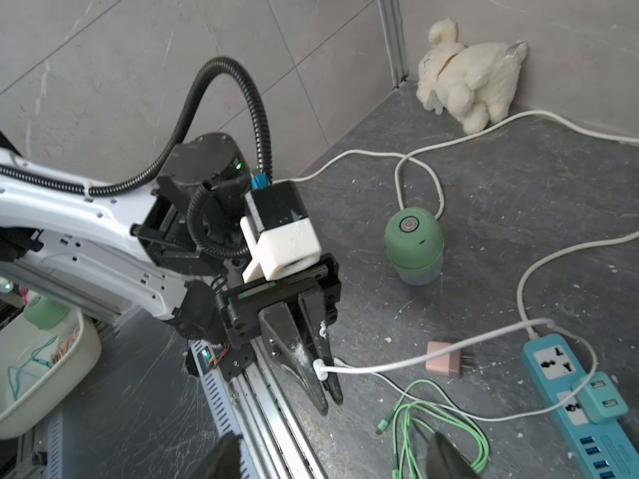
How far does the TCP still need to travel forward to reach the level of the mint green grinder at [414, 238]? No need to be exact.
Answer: 353 mm
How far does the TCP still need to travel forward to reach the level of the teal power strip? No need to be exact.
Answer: 134 mm
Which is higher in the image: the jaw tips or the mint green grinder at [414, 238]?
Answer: the mint green grinder at [414, 238]
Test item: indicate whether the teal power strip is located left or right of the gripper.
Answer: right
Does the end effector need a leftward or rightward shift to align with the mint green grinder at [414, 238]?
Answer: right
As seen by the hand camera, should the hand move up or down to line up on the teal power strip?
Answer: down
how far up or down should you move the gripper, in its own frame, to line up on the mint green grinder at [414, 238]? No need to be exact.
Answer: 68 mm down
